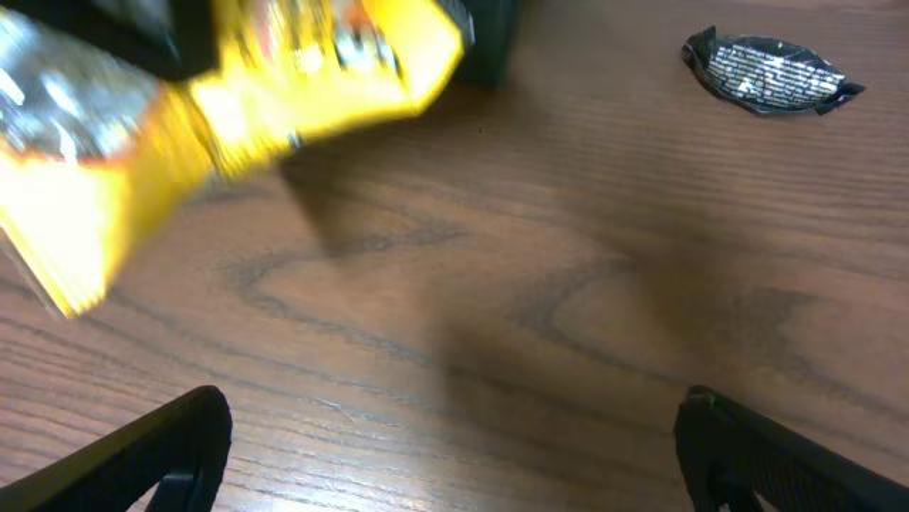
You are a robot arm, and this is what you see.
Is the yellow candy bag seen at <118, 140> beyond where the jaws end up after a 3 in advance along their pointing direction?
No.
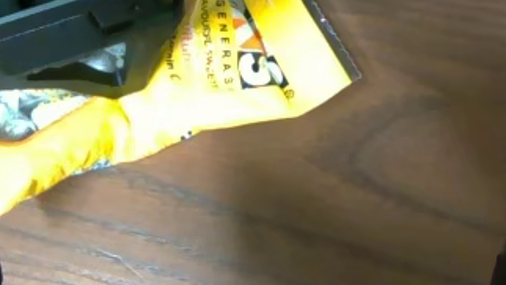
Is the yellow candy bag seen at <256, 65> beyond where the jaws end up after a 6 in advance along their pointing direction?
No.
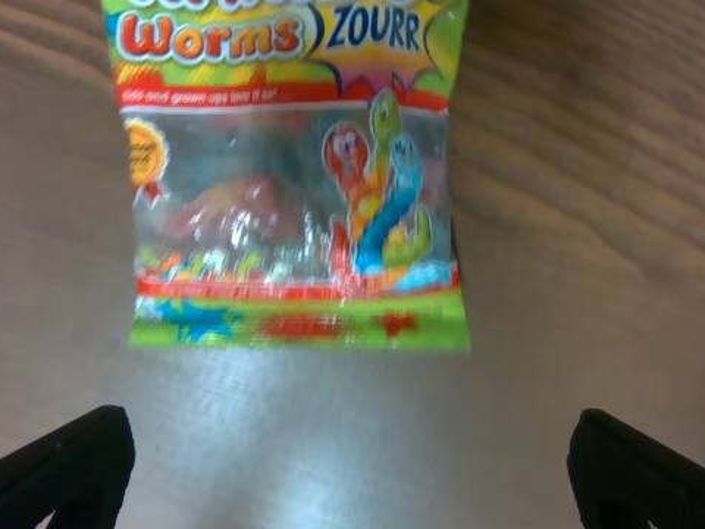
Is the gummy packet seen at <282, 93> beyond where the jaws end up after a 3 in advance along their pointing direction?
Yes.
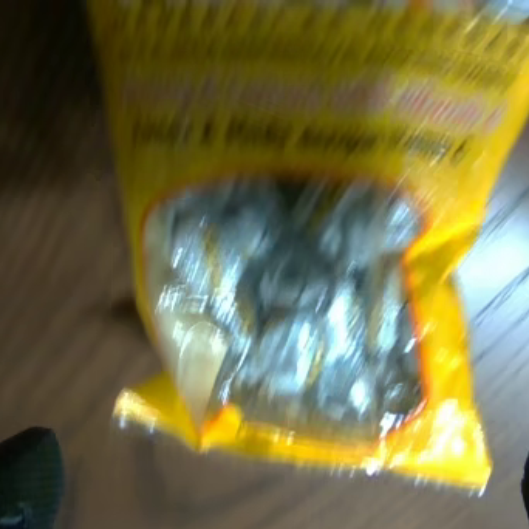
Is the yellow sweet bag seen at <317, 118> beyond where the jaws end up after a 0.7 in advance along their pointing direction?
Yes.
